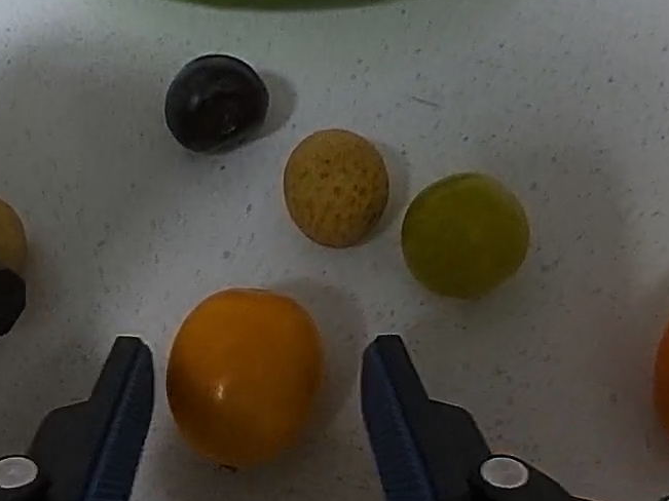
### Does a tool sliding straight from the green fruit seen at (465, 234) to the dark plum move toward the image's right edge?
No

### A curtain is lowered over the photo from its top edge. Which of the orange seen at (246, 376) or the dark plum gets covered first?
The dark plum

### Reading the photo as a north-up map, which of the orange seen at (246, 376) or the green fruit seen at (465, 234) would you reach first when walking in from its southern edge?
The orange

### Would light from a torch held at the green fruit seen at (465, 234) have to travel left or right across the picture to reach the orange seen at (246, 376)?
Left

